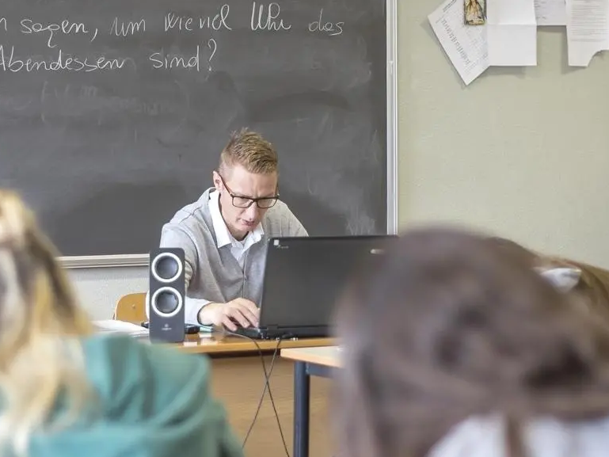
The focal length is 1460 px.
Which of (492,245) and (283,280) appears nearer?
(492,245)

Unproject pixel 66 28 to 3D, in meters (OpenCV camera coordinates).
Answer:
(-0.86, -0.73, 5.24)

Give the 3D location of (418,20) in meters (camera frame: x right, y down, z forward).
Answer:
(0.45, -0.83, 5.89)

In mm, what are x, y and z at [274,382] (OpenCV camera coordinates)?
(-89, 454, 4294)

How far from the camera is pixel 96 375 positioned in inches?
74.3

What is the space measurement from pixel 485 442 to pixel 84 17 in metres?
4.37

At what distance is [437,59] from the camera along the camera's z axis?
5.94m

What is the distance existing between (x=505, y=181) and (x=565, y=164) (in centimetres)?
30

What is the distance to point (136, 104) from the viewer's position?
211 inches

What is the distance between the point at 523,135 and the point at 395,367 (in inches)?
202

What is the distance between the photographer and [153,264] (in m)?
4.09

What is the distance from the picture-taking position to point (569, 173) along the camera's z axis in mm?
6296

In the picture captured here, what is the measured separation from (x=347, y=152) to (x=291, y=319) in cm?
169

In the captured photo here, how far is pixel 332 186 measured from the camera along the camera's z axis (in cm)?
575

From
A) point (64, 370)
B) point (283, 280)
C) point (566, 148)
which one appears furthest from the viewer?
point (566, 148)

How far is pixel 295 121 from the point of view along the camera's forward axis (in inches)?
223

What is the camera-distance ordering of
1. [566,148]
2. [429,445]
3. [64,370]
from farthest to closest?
[566,148]
[64,370]
[429,445]

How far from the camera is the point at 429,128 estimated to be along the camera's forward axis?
596cm

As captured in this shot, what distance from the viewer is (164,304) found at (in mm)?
4131

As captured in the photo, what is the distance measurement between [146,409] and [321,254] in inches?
87.3

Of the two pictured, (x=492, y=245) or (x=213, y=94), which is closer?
(x=492, y=245)

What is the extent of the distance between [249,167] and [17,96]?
109cm

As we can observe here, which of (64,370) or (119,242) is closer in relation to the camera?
(64,370)
